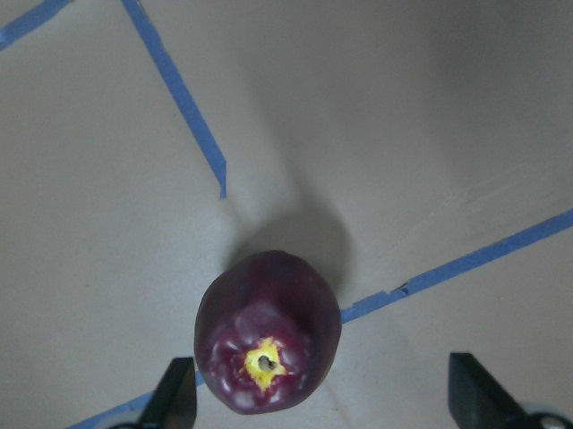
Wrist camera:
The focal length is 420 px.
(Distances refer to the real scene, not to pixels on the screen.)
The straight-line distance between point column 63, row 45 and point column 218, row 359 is 8 inches.
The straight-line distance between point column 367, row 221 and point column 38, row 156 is 8 inches.
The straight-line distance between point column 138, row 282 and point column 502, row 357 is 9 inches.
